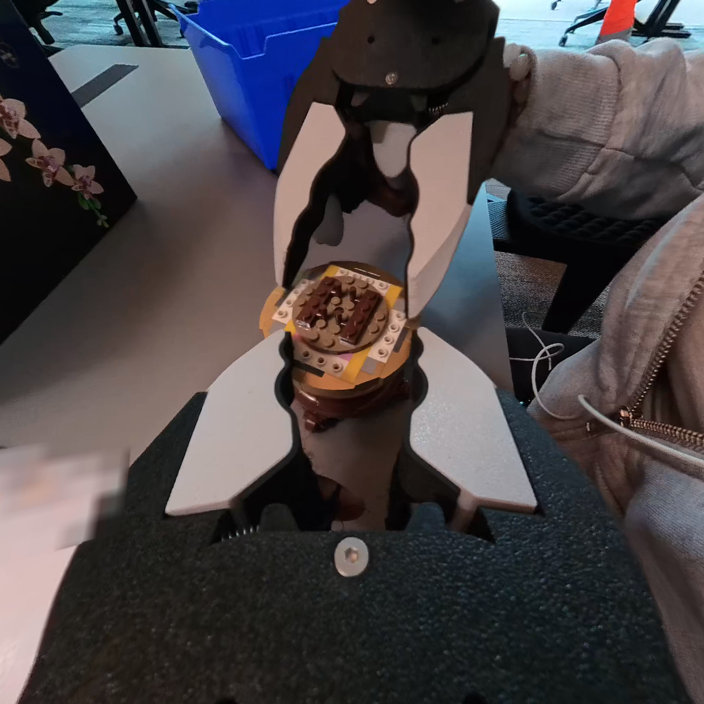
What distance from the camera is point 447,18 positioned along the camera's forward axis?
130mm

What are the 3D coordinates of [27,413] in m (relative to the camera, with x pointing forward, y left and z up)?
(0.192, 0.211, -0.040)

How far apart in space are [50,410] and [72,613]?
0.694 ft

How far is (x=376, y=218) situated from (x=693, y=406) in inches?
10.30

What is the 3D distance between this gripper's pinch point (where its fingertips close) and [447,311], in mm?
121

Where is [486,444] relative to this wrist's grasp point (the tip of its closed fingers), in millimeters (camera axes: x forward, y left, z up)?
(-71, -33, -32)

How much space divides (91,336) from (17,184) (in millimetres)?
118

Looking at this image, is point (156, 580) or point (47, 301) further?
point (47, 301)

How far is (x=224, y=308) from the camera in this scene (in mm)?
238

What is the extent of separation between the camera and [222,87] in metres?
0.318

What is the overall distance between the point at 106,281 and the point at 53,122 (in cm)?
12.0

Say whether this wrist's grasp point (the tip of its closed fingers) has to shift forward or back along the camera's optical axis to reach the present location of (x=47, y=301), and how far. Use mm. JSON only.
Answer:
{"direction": "forward", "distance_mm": 98}

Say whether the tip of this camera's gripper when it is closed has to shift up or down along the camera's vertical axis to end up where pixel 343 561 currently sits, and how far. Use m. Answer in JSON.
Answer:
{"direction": "down", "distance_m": 0.045}

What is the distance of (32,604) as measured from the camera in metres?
0.142

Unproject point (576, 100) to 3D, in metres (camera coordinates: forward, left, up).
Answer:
(0.182, -0.138, 0.155)

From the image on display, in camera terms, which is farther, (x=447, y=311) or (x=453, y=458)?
(x=447, y=311)

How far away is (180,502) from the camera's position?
6.2 cm

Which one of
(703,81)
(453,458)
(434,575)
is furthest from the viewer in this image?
(703,81)

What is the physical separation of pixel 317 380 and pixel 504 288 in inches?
47.44

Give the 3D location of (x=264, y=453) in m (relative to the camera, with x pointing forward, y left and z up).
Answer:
(0.072, 0.021, -0.025)

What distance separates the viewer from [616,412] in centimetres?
15.3

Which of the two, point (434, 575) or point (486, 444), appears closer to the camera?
point (434, 575)

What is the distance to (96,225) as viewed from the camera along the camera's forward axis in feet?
0.897

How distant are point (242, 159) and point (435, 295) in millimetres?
294

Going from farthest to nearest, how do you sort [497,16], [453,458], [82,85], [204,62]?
[82,85], [204,62], [497,16], [453,458]

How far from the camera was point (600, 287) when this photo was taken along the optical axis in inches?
15.04

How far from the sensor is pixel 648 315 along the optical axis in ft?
0.441
